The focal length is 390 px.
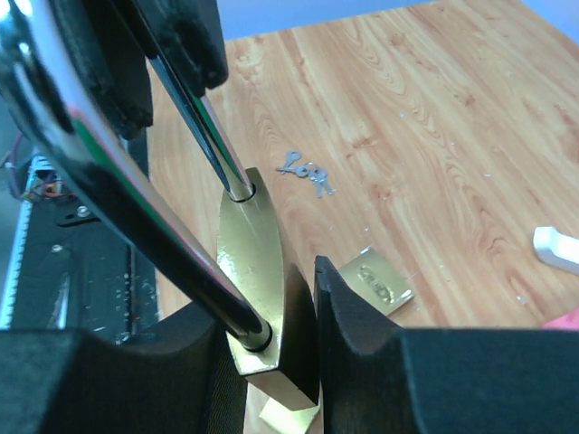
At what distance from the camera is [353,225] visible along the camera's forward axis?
441mm

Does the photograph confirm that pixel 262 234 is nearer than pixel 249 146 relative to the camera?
Yes

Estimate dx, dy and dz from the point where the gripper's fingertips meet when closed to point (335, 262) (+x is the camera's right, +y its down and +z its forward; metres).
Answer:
(0.050, 0.030, 0.265)

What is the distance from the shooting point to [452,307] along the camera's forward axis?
1.233ft

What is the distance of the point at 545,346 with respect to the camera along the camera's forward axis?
33mm

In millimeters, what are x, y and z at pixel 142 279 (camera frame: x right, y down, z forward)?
(-157, 67, 423)

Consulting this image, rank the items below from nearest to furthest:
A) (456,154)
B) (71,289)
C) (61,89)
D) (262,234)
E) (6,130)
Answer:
1. (61,89)
2. (262,234)
3. (71,289)
4. (456,154)
5. (6,130)

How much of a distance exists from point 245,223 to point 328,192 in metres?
0.38

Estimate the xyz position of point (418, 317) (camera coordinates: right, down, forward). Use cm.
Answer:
(12.5, 9.8, 37.3)

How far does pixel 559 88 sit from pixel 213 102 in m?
0.52

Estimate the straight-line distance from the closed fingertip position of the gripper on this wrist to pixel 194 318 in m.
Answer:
0.07

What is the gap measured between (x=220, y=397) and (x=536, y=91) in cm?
64.6

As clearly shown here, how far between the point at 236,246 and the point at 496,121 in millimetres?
540

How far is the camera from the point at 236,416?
100 millimetres

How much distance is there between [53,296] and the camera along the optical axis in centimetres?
41.2

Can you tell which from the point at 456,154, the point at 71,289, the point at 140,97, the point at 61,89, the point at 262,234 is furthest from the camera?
the point at 456,154

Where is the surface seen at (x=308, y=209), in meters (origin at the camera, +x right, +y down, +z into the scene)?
(0.023, -0.009, 0.459)

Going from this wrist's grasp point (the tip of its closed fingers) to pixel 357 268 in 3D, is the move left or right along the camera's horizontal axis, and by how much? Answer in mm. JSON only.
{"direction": "right", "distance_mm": 70}

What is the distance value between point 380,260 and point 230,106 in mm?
333

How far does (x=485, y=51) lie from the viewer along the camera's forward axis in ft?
2.05

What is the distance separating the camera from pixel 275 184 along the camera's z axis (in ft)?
1.59

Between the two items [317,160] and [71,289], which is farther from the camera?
[317,160]

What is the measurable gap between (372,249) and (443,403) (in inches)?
15.10

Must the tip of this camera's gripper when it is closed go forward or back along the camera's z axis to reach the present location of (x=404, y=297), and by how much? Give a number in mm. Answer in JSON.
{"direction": "forward", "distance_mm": 223}

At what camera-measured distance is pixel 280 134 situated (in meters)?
0.54

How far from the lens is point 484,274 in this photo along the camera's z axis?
1.294ft

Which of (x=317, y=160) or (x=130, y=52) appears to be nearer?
(x=130, y=52)
